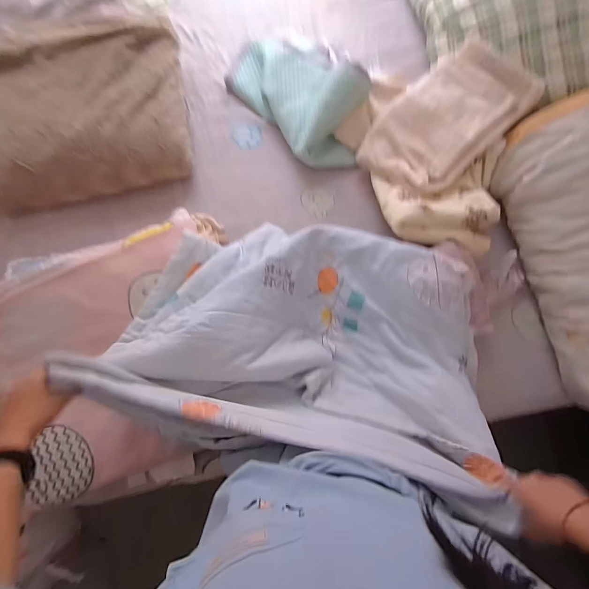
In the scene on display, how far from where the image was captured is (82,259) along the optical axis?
83.4 centimetres

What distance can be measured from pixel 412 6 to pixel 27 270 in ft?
4.670

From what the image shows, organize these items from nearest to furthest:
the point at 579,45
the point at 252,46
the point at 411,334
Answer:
the point at 411,334
the point at 579,45
the point at 252,46

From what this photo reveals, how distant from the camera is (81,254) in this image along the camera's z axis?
0.861 metres

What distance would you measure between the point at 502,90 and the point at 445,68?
0.165 m

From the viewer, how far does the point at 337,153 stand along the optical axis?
1.029 m

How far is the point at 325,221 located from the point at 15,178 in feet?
2.916

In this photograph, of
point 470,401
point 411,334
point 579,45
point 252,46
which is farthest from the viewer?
point 252,46

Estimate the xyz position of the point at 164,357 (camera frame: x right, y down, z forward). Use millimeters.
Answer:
(-232, 112, 603)

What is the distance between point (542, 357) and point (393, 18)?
3.975ft

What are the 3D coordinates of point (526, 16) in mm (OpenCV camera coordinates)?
(606, -726, 879)

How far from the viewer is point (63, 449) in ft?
2.328

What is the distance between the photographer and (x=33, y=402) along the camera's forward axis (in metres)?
0.470

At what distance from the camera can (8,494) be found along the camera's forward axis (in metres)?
0.390

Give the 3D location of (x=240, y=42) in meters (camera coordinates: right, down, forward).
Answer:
(-0.189, -0.880, 1.175)

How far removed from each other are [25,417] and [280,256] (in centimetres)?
52.9

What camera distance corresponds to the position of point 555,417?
1.116 metres

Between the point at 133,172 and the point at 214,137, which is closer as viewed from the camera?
the point at 133,172

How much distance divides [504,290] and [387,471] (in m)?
0.716

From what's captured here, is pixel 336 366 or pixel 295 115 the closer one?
pixel 336 366

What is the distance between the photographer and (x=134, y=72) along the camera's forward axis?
3.166 ft

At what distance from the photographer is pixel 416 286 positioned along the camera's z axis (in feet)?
2.586

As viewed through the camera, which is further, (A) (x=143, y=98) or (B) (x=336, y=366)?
(A) (x=143, y=98)
